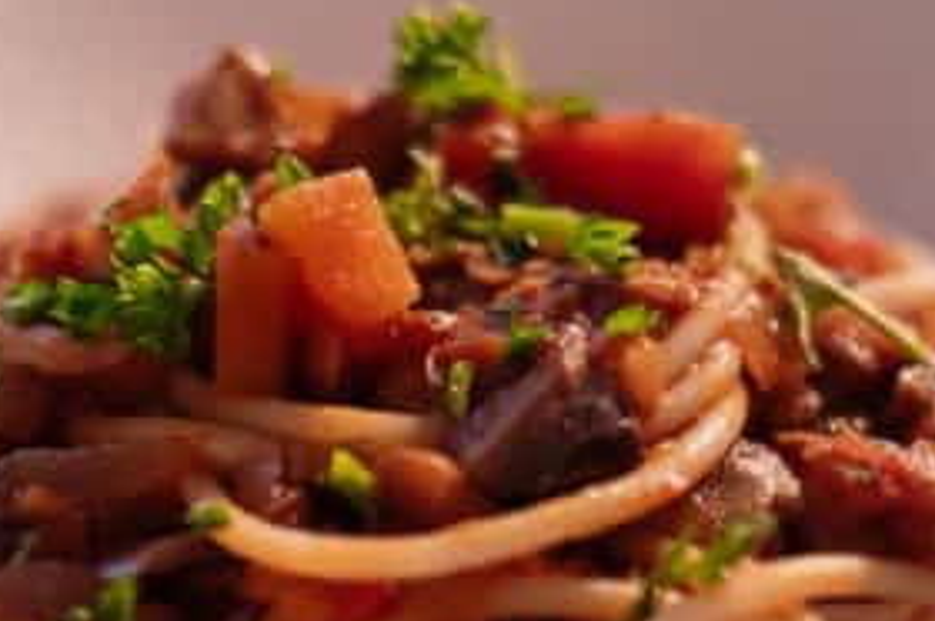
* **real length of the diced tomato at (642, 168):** 2 cm
